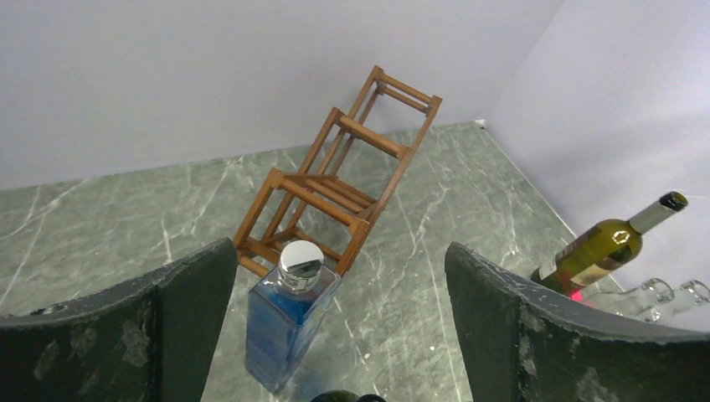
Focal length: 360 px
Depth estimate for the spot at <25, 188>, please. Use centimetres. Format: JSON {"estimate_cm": 58.1}
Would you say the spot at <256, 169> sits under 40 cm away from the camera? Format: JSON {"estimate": false}
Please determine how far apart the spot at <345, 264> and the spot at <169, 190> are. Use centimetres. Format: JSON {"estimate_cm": 40.7}
